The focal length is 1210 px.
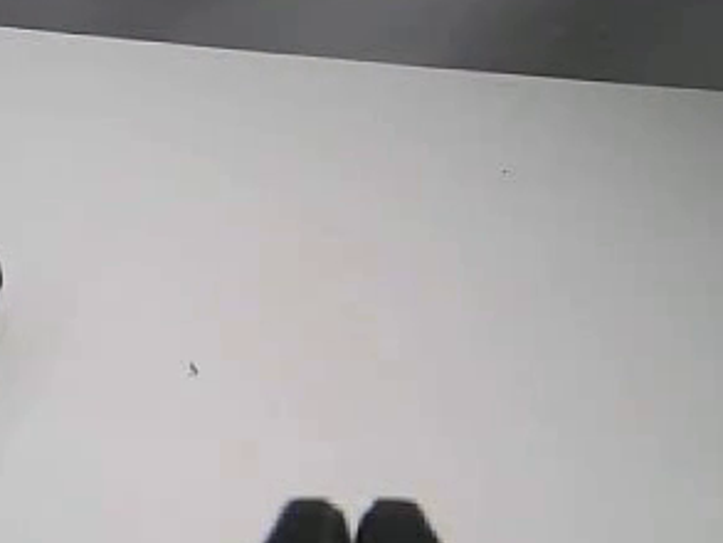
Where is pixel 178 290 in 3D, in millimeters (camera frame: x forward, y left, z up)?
(458, 69, -7)

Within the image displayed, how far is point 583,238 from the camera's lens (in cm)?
53.0

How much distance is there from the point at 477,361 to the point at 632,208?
6.12 inches

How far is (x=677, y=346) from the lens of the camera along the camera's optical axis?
0.47 meters

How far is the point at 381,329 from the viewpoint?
0.45m

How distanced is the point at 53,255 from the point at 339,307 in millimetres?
112

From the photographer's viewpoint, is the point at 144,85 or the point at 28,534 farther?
the point at 144,85

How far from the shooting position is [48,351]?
416mm

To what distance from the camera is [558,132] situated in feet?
2.03

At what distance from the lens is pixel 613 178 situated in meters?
0.58

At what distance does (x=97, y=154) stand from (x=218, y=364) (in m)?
0.16

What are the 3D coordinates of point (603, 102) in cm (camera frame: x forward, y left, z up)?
(66.1, -13.0, 9.1)

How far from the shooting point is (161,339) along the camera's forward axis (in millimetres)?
429

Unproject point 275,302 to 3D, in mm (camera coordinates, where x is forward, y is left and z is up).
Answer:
(459, 33, -12)

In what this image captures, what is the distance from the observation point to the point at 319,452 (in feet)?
1.27

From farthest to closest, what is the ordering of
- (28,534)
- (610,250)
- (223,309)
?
1. (610,250)
2. (223,309)
3. (28,534)

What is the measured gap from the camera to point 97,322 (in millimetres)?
435

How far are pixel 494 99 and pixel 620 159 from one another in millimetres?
80

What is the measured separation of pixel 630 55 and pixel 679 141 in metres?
0.27

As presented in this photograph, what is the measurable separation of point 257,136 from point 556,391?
8.46 inches

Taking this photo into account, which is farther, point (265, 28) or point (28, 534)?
point (265, 28)

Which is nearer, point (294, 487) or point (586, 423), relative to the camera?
point (294, 487)

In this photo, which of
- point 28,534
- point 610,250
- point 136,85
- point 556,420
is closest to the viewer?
point 28,534
